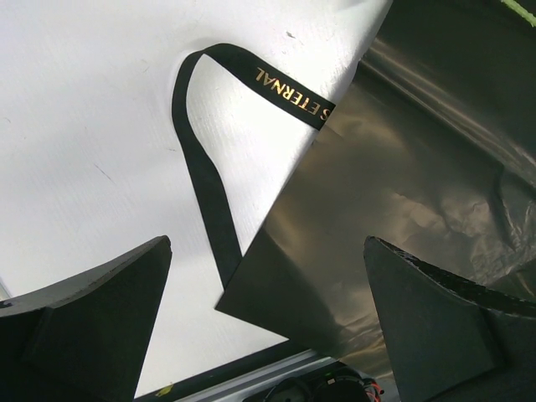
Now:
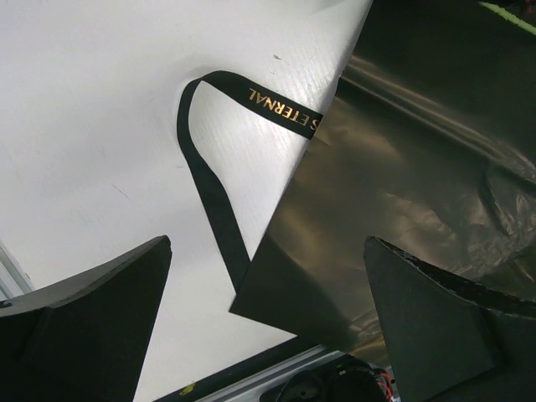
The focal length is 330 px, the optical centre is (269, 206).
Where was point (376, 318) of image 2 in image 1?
[371, 322]
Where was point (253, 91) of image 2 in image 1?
[261, 71]
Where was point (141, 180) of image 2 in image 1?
[127, 160]
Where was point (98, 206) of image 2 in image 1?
[77, 186]
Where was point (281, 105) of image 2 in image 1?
[291, 89]
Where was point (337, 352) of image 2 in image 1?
[328, 358]
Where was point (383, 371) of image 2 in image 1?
[373, 381]
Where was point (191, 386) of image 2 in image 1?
[168, 388]
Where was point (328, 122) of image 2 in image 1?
[343, 111]
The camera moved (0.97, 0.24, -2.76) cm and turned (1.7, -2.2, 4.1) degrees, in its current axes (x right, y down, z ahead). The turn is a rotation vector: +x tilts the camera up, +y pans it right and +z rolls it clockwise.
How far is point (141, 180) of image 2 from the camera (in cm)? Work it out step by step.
In image 1: (127, 160)
Lens distortion: small
With the camera's turn undone = (127, 160) rotated by (-1.7, 2.2, -4.1) degrees = (140, 180)
Disparity in x = 140 - 141 = -1 px, too small to triangulate
Depth ≈ 29.8 cm
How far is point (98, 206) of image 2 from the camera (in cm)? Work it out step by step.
In image 1: (77, 186)
Lens distortion: small
With the camera's turn undone = (77, 186) rotated by (-1.7, 2.2, -4.1) degrees = (93, 209)
Disparity in x = 93 - 98 = -5 px, too small to triangulate
Depth ≈ 29.9 cm
